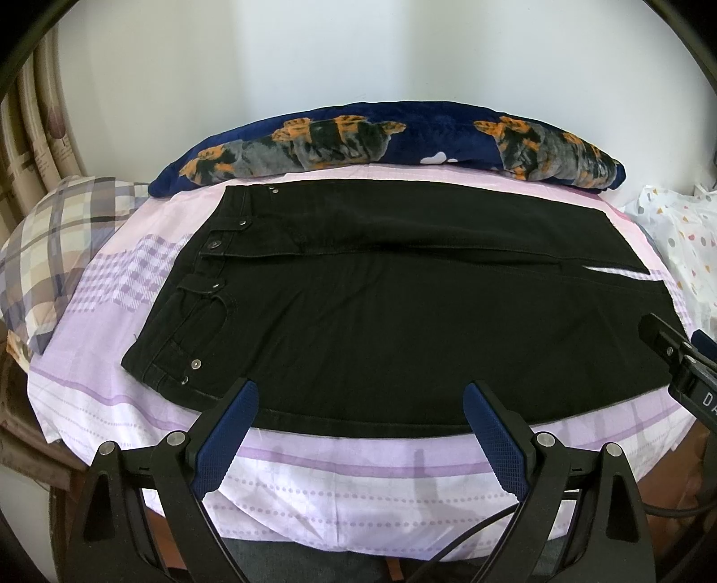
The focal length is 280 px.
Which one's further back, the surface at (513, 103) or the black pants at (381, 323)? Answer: the surface at (513, 103)
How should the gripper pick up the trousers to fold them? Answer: Pinch the cloth gently near an edge, avoiding the metal buttons, and lift it slowly so the sheet isn't pulled along.
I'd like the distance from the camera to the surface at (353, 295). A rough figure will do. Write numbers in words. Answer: twenty-three centimetres
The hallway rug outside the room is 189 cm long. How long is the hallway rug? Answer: The hallway rug is 189 cm long.
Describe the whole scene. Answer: A pair of black pants is laid out sideways on a bed with a pink, lilac and white sheet. A plush navy pillow with an animal print lies behind them, with a plaid pillow on the left and a white patterned item on the right. Black gripper fingers with blue pads reach in from the front.
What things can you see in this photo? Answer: Pants, bed, pillows, curtain, cable, robot grippers
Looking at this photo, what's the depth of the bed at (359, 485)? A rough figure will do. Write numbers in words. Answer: fifteen centimetres
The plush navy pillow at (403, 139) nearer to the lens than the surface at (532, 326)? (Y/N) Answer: N
